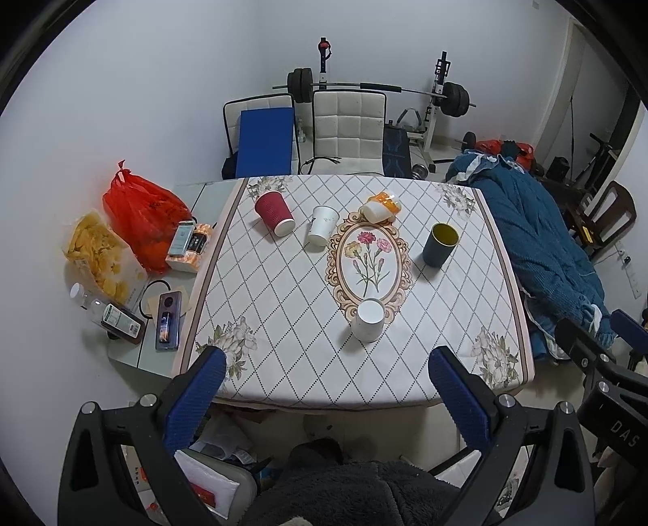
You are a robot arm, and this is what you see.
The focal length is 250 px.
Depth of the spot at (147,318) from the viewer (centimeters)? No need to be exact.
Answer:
55cm
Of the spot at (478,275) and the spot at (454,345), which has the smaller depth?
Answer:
the spot at (454,345)
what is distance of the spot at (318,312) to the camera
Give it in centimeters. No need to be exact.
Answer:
56cm
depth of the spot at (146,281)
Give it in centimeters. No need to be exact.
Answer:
60cm
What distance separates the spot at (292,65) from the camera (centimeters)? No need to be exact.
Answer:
160cm
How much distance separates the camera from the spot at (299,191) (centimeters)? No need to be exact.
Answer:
76cm
